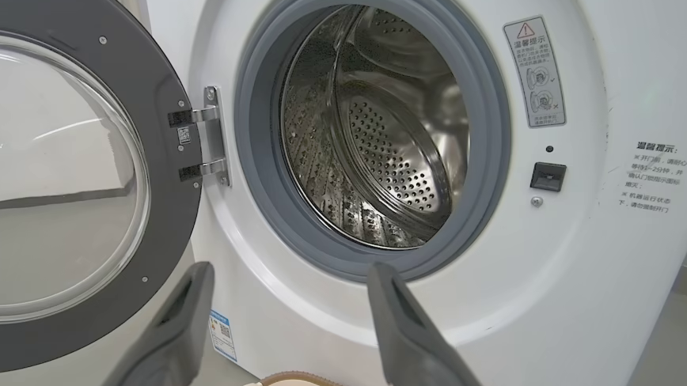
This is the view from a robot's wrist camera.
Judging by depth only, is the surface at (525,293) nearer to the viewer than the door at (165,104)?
Yes.
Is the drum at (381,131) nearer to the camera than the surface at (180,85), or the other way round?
The surface at (180,85).
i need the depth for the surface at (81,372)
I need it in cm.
~69.3cm.
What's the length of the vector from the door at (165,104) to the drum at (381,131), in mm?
~417mm.
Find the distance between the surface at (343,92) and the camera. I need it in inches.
~29.7in.
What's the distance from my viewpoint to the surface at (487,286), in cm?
~40.3cm.
